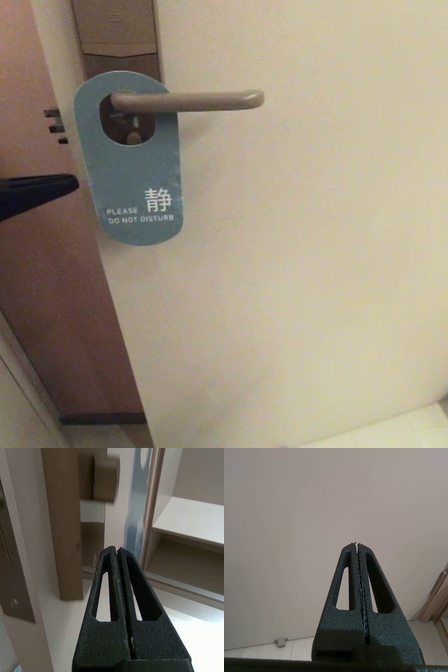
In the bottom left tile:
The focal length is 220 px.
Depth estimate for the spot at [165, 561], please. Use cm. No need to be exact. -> Roughly 151 cm.
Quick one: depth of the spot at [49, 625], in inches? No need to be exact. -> Close to 7 in.
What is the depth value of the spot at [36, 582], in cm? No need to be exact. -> It's about 15 cm away.
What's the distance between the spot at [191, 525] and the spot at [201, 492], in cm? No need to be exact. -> Around 37 cm, point to point.
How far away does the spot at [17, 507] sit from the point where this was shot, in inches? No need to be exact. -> The camera is 5 in from the spot at [17, 507].
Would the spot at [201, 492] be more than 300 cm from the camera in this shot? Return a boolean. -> false
